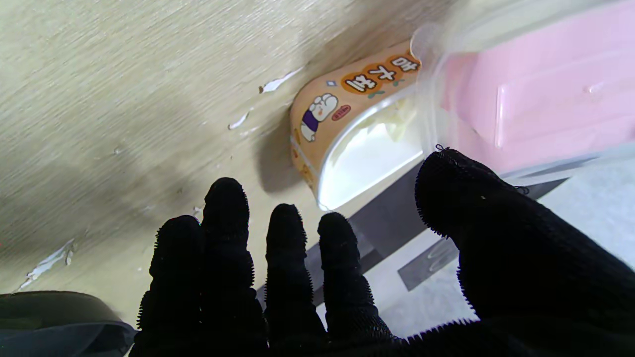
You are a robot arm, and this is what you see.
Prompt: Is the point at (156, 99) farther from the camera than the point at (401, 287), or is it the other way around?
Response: the point at (401, 287)

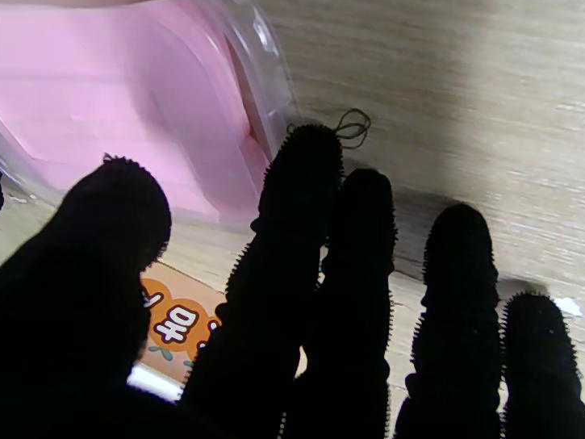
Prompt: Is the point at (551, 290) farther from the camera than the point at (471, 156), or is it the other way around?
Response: the point at (551, 290)

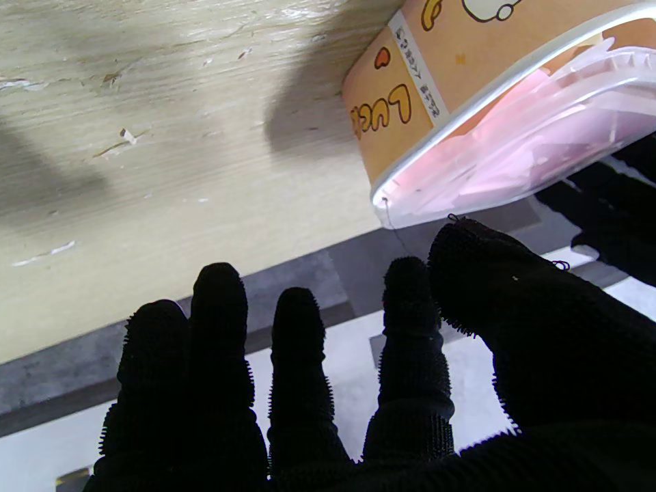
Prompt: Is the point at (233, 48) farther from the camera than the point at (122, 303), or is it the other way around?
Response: the point at (122, 303)

